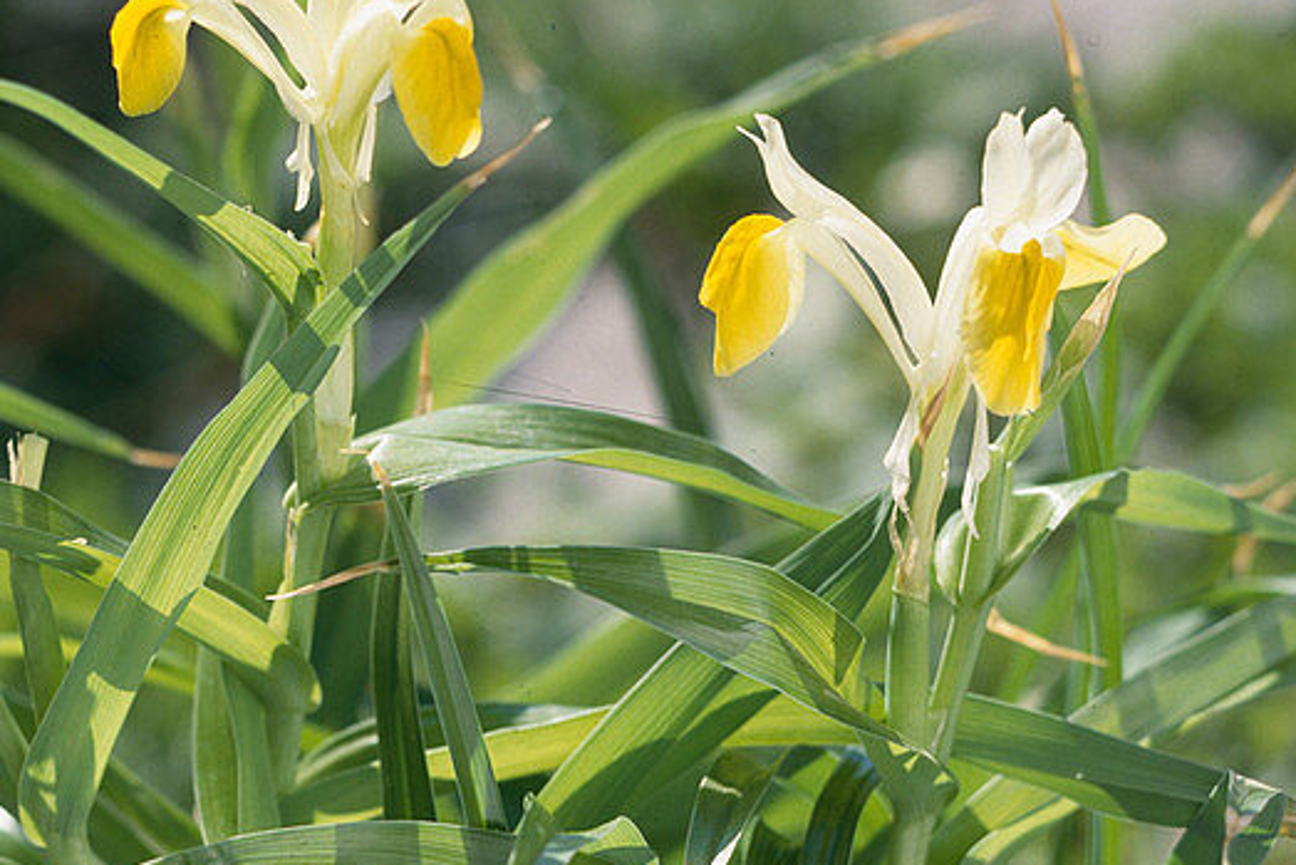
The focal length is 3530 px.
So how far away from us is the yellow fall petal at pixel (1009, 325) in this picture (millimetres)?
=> 514 millimetres
